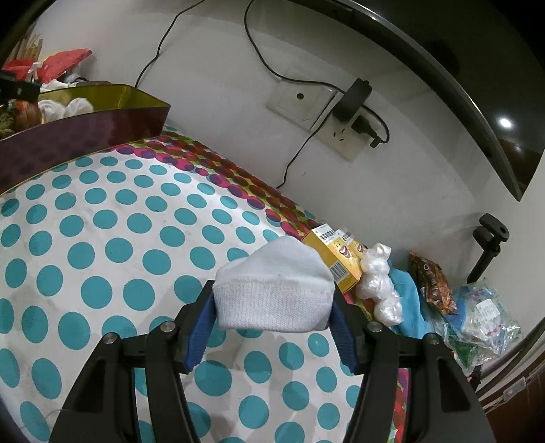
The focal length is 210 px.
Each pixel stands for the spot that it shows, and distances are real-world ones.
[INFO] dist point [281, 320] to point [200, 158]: 29.1cm.
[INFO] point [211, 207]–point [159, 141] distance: 16.7cm.
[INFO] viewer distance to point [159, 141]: 28.7cm.
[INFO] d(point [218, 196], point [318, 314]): 20.5cm.
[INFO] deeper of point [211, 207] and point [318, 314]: Point [211, 207].
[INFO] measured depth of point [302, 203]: 37.7cm.
